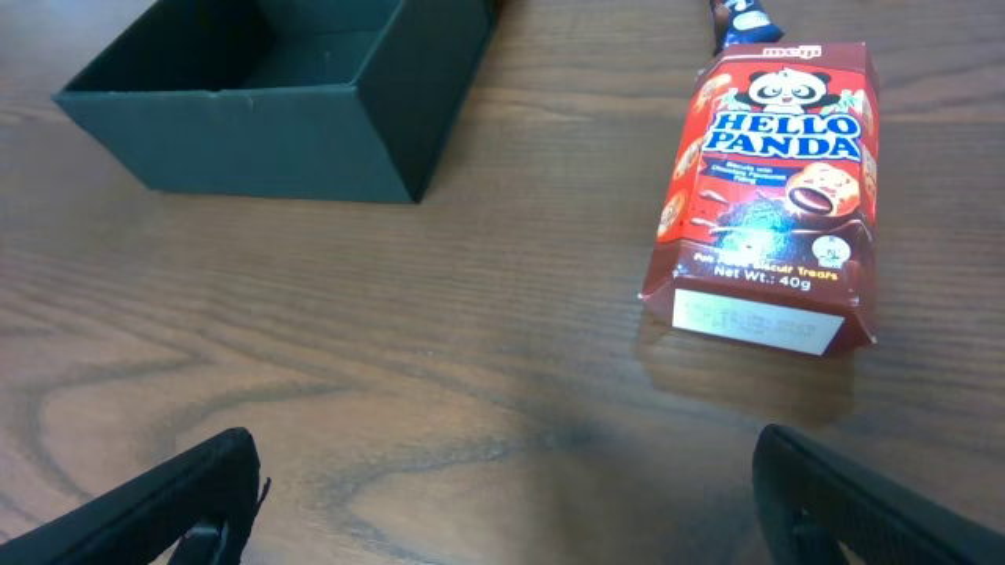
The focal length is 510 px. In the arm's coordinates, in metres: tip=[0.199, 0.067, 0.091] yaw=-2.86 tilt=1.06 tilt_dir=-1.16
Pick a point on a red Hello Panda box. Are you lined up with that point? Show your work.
Red Hello Panda box: pixel (762, 266)
Going straight down, the gripper lands at: (563, 548)
Gap right in the picture: about 0.079 m
Gap up in the picture: about 0.078 m
Picture right, in the arm's axes = (cos(yaw), sin(yaw)) = (cos(-2.86), sin(-2.86)) = (-0.961, -0.278)
Picture up, in the arm's axes = (-sin(yaw), cos(yaw)) = (0.278, -0.961)
Move = gap right * picture right + gap up * picture up = 0.079 * (-0.961, -0.278) + 0.078 * (0.278, -0.961) = (-0.054, -0.097) m
Target = tip + move = (0.199, 0.067) + (-0.054, -0.097) = (0.145, -0.030) m
Distance to move = sqrt((-0.054)^2 + (-0.097)^2) = 0.111 m
Lined up (within 0.02 m)? 0.111 >= 0.02, so no
